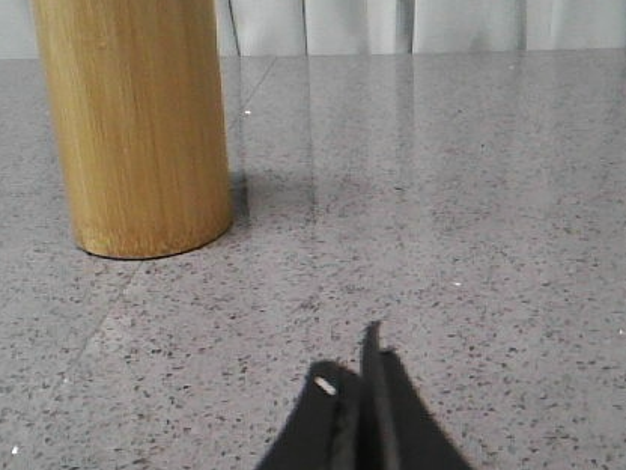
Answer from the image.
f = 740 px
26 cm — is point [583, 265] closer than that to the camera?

no

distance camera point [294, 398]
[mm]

Point [294, 398] sits about 260 mm away.

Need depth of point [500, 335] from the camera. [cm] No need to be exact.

Maybe 29 cm.

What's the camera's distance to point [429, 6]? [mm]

It's roughly 723 mm from the lens.

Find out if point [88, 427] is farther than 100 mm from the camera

yes

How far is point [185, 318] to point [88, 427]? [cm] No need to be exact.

About 7 cm.

